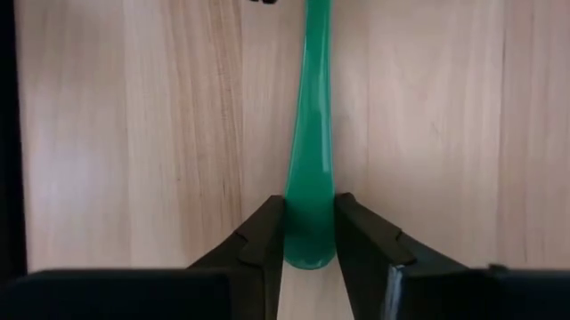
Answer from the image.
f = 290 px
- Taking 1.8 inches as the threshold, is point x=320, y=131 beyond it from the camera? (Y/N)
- Y
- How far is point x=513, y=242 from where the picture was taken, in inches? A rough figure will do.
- About 4 inches
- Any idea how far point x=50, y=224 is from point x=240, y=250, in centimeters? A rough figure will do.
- About 10 centimeters
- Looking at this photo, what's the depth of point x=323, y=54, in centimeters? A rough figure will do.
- About 10 centimeters
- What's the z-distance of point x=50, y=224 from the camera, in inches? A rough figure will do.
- About 5 inches
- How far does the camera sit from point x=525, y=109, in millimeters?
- About 104 millimeters
